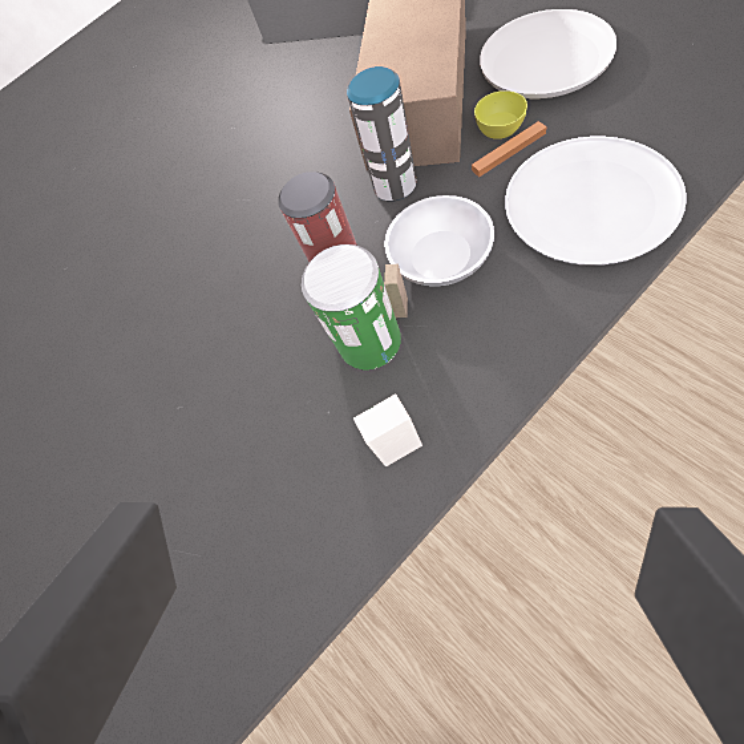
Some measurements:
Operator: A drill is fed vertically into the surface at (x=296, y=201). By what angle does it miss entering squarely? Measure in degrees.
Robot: 0
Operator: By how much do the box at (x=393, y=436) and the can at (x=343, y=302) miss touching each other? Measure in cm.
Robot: 6.7
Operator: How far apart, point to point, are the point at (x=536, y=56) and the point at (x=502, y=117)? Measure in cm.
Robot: 11.1
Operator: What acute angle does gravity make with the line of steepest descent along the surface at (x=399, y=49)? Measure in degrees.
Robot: 90
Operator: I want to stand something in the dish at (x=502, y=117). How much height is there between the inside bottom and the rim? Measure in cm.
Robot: 2.2
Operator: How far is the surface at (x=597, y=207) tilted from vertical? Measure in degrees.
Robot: 90
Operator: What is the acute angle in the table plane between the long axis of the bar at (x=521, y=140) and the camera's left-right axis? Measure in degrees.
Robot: 32
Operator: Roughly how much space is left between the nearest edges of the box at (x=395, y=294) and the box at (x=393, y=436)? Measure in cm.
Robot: 11.8
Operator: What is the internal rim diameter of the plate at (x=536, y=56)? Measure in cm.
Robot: 15.5
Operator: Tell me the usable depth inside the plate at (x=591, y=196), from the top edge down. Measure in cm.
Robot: 1.2
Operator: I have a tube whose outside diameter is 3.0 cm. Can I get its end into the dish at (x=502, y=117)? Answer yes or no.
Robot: Yes.
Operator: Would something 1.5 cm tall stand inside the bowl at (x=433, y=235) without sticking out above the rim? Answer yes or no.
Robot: Yes.
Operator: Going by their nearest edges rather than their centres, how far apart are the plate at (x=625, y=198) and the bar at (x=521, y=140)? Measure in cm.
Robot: 2.8
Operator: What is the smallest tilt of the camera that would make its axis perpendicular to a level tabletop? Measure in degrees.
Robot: 27
